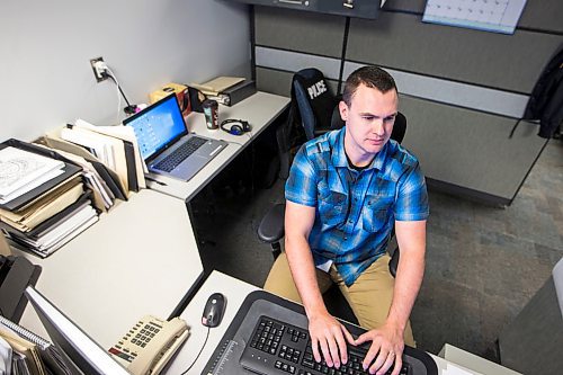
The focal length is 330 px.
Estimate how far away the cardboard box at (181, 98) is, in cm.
202.4
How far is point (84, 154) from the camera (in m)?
1.400
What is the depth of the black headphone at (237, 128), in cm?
197.9
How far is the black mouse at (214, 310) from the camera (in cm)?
94.8
